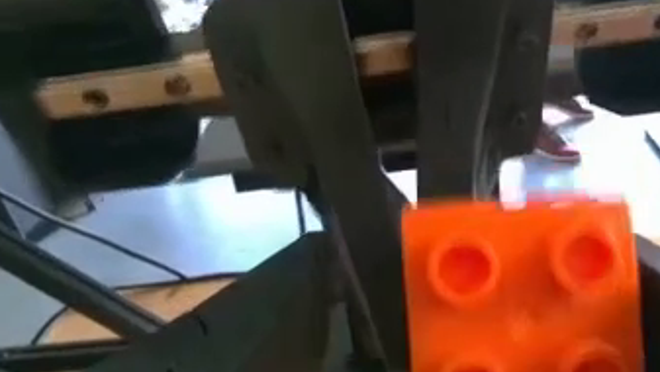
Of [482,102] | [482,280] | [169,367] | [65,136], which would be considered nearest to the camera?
[169,367]

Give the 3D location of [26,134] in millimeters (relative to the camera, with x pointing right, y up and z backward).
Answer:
(-71, 13, -161)

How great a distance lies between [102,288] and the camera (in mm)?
542

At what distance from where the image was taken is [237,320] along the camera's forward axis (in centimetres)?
7.6

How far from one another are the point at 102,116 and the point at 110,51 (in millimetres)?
21

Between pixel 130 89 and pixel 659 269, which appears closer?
pixel 659 269

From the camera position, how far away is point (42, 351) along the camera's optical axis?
64.5cm

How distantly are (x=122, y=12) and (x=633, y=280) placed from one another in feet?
0.371

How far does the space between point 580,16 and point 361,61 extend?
5.3 centimetres

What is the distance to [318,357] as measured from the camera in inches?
3.84

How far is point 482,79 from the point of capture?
13.3 centimetres

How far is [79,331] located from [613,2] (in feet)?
2.198

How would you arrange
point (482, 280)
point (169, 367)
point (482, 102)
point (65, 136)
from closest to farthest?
1. point (169, 367)
2. point (482, 280)
3. point (482, 102)
4. point (65, 136)

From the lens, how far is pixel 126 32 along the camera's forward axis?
0.466ft

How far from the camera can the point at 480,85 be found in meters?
0.133

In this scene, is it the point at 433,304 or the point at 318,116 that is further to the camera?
the point at 318,116

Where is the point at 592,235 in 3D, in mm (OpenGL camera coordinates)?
(37, -7, -86)

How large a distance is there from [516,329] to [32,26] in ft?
0.392

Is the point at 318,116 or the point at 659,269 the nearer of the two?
the point at 659,269

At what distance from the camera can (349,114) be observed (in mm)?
139

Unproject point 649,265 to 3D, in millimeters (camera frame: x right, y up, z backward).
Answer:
(45, -11, -86)

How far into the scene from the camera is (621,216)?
87mm

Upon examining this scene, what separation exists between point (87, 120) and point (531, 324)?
4.72 inches
